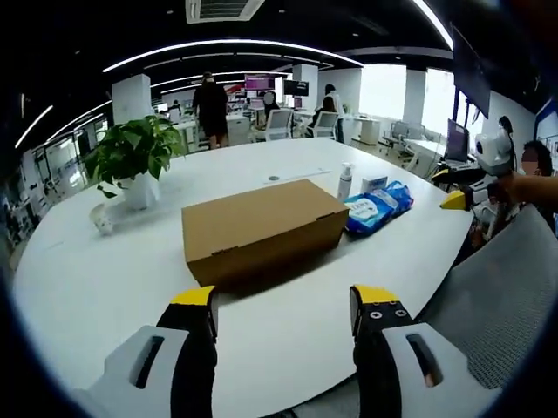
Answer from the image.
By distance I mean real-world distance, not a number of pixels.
Calculate the distance from the spot at pixel (391, 87) to the spot at pixel (138, 158). 598.1 cm
The spot at pixel (411, 279) is it farther from camera than the potted plant located at (131, 157)? nope
How far back from the lens is the spot at pixel (128, 198)? 44.6 cm
